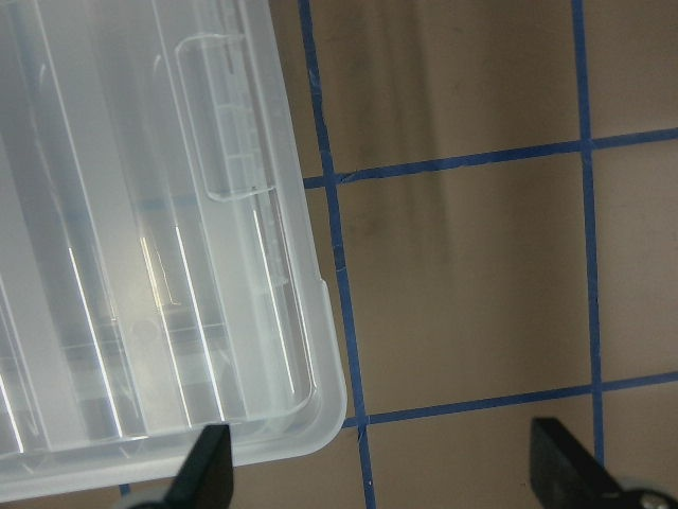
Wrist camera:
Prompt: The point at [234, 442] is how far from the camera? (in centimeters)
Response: 31.6

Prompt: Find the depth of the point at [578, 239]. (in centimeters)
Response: 46.7

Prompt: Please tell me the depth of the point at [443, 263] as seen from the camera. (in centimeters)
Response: 46.9

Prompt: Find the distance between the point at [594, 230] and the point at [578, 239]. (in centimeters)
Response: 1.7

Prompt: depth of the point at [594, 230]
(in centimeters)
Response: 46.6

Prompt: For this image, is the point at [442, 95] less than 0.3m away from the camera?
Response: Nope

